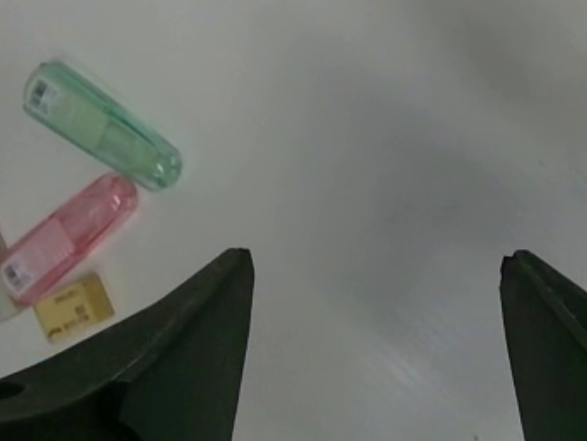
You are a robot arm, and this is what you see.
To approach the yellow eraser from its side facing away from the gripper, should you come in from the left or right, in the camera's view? left
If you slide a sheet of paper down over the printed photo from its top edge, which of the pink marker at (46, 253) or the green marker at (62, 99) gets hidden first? the green marker
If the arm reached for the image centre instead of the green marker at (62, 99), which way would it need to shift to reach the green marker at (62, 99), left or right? left
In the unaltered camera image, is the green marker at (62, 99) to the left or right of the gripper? left
